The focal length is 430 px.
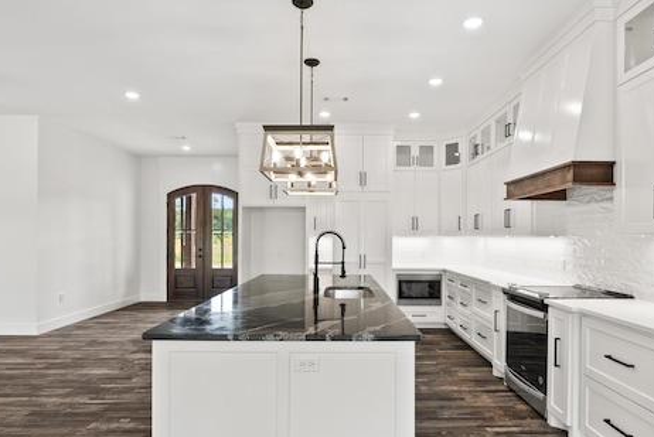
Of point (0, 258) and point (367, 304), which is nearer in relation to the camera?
point (367, 304)

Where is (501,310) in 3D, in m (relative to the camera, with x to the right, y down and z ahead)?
(1.62, 0.86, 3.86)

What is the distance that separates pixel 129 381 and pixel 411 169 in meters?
4.53

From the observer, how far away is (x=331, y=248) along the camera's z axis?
238 inches

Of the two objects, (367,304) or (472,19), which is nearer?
(367,304)

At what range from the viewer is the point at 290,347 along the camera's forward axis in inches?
76.8

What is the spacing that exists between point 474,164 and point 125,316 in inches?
236

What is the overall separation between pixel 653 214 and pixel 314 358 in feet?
7.13

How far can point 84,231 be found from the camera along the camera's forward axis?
22.8 ft

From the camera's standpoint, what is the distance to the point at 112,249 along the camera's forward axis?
7776mm

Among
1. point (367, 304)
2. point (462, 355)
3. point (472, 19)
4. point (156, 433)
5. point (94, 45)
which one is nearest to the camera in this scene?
point (156, 433)

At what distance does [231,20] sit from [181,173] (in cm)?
599

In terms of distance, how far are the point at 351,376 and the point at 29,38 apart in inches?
148

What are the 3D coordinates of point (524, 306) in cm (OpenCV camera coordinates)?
(156, 70, 328)

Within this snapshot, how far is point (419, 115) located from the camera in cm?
558

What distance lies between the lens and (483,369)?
166 inches

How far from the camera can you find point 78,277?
678 centimetres

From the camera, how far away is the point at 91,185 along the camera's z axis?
7.17 metres

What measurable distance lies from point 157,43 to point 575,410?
164 inches

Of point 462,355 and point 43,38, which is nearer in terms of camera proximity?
point 43,38

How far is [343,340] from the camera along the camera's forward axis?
1898 mm

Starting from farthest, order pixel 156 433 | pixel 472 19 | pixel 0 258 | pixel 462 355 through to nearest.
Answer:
pixel 0 258
pixel 462 355
pixel 472 19
pixel 156 433

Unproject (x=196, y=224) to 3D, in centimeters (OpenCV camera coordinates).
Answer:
(-261, 14, 876)
